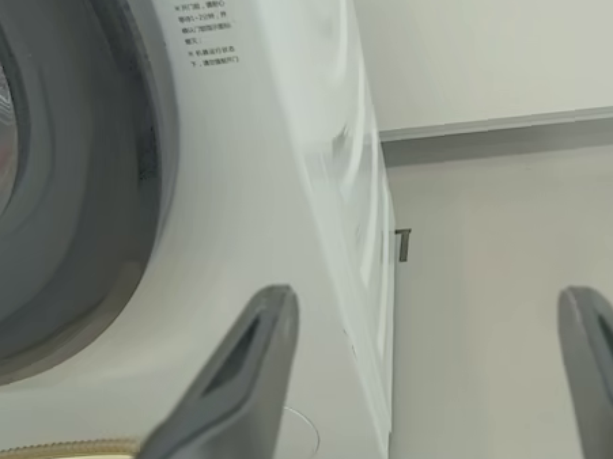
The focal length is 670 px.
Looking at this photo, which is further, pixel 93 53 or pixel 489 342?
pixel 489 342

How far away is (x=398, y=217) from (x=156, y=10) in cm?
61.6

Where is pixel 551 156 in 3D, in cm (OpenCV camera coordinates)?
(37.7, -11.3, 99.7)

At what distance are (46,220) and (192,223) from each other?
84 millimetres

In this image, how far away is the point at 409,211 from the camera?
0.95 m

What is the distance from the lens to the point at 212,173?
0.42 metres

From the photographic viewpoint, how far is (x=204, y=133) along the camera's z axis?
404 millimetres

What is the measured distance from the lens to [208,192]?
42.7 centimetres

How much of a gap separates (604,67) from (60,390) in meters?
0.80

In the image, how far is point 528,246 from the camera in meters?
0.83

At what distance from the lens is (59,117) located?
0.38 metres

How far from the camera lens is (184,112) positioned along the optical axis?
39.9 cm

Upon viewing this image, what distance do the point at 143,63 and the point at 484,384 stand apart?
46.7cm

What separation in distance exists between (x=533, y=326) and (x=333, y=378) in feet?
0.99

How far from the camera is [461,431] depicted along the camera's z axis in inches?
24.26

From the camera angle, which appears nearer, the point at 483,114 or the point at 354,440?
the point at 354,440

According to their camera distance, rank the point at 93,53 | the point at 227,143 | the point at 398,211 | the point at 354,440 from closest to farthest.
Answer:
the point at 93,53, the point at 227,143, the point at 354,440, the point at 398,211

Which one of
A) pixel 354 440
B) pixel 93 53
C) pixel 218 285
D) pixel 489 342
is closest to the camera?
pixel 93 53

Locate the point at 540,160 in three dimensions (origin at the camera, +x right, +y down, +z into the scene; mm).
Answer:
(357, -106, 990)

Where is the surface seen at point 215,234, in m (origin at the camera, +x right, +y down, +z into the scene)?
(-0.058, 0.003, 0.446)

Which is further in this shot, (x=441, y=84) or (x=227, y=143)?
(x=441, y=84)

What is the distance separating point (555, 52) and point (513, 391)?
0.51 metres

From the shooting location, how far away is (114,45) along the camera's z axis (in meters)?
0.34
